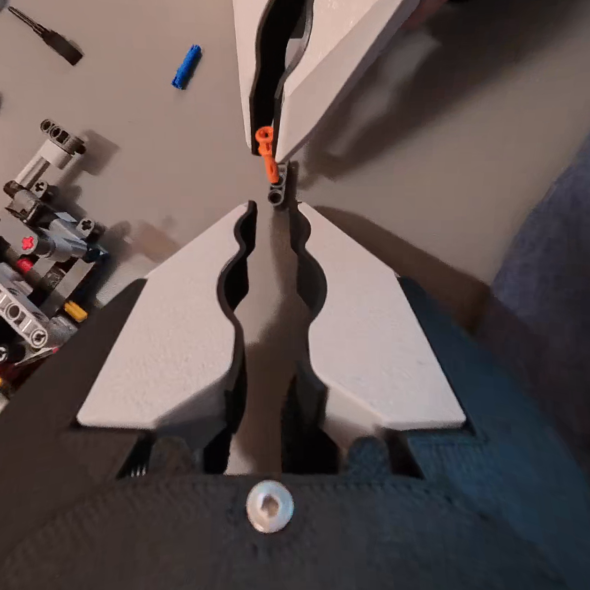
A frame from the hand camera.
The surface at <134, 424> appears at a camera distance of 2.6 inches.
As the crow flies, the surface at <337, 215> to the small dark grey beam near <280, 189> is 1.1 inches.
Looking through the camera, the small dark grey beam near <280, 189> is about 6.3 inches away.
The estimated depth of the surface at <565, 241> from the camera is 5.0 inches.
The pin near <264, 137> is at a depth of 5.0 inches.
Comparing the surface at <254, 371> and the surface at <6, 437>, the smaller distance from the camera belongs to the surface at <6, 437>.
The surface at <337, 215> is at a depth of 6.4 inches.
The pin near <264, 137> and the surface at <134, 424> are 4.0 inches apart.
